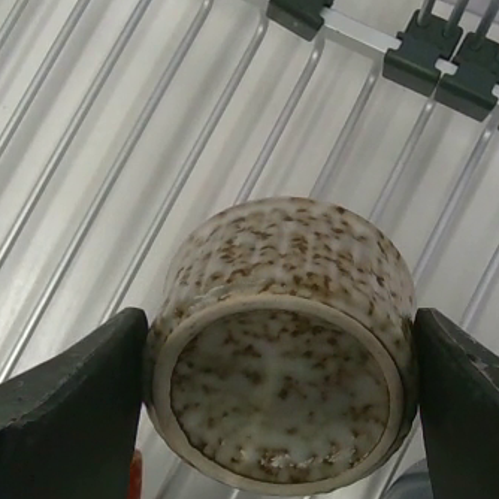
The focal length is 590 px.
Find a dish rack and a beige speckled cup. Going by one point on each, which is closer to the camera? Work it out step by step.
Dish rack: at (0, 132), depth ~ 27.0 cm
Beige speckled cup: at (284, 356), depth ~ 13.6 cm
Comparison: 13.6 < 27.0
Closer: beige speckled cup
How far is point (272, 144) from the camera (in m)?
0.251
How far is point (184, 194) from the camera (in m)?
0.261
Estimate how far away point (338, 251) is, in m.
0.131
